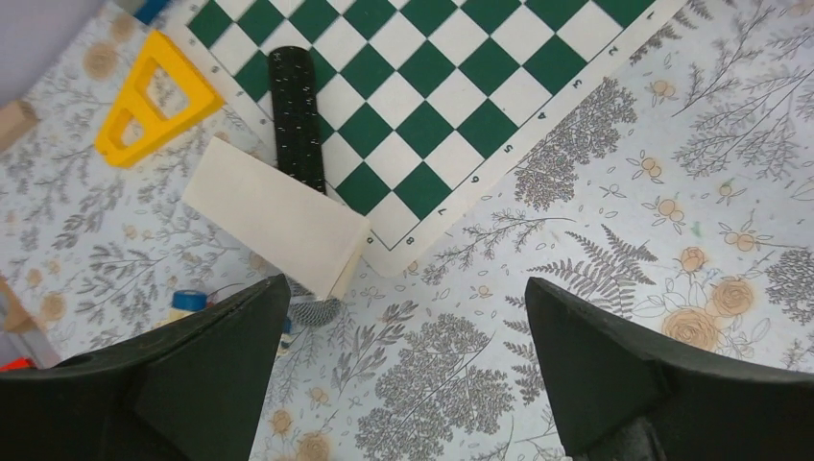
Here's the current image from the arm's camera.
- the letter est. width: 6.7 centimeters.
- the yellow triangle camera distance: 40.0 centimeters.
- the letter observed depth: 32.6 centimeters.
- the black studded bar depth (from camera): 33.8 centimeters.
